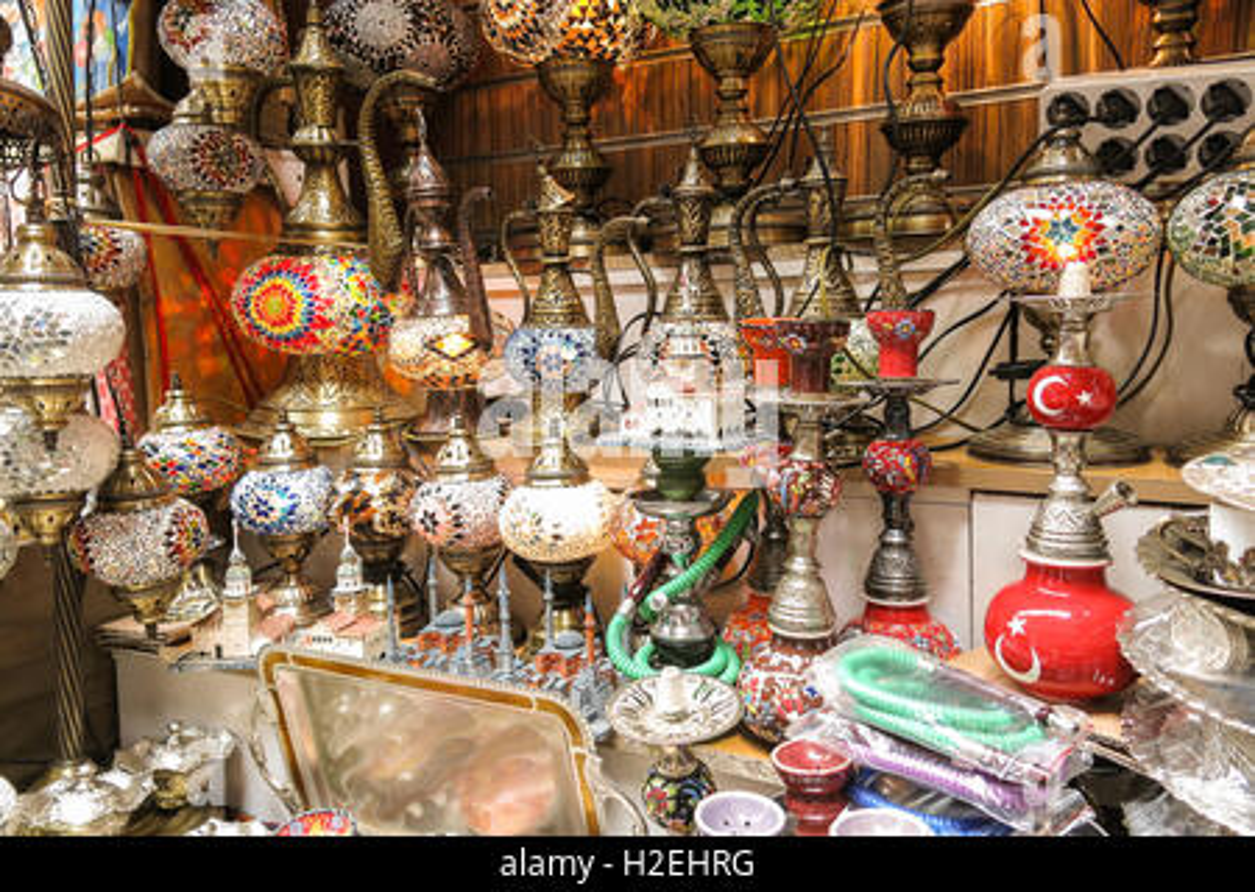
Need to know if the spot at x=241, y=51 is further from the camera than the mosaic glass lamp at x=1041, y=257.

Yes

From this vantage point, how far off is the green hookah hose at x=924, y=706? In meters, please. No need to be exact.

0.96

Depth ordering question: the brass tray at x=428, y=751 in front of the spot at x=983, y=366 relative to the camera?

Yes

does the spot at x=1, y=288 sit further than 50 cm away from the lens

Yes

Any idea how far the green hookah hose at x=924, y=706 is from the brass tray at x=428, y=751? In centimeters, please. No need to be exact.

44

